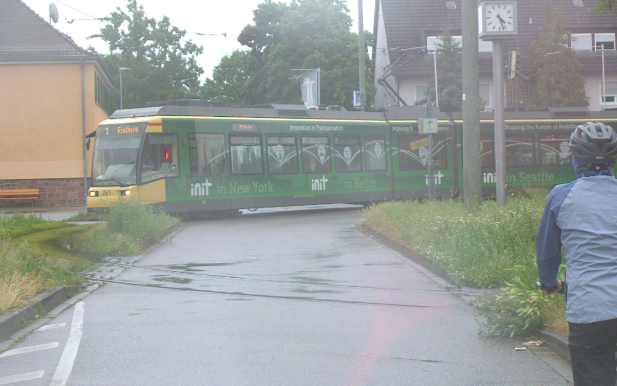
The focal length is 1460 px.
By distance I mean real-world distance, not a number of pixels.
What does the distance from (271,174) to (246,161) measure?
1216 millimetres

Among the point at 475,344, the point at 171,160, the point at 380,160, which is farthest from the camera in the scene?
the point at 380,160

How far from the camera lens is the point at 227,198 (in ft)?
140

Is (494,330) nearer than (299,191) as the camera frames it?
Yes

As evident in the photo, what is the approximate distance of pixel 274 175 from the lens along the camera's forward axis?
146 ft

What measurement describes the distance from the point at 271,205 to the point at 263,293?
27.8m

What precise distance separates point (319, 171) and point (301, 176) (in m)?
1.00

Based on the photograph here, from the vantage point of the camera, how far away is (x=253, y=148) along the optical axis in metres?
43.5

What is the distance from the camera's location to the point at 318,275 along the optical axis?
19445 millimetres

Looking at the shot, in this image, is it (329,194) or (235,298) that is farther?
(329,194)

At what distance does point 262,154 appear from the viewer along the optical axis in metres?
43.9

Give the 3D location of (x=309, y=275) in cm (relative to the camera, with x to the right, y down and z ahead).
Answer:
(1, 110, 1946)

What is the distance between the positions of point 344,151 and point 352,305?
32382 mm

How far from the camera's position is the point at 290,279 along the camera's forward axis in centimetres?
1877

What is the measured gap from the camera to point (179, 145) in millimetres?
42580

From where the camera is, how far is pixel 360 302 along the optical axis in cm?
1563

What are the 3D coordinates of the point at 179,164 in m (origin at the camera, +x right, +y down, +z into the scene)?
(-3.68, -0.81, 41.52)

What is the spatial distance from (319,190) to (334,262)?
2423 cm

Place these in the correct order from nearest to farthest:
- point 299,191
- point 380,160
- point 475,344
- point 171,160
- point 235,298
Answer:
point 475,344, point 235,298, point 171,160, point 299,191, point 380,160

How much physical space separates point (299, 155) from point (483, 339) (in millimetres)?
33466

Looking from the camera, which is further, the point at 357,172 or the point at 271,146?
the point at 357,172

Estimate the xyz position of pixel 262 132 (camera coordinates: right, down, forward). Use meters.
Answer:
(-1.39, -1.82, 43.97)

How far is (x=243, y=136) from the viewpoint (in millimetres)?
43278
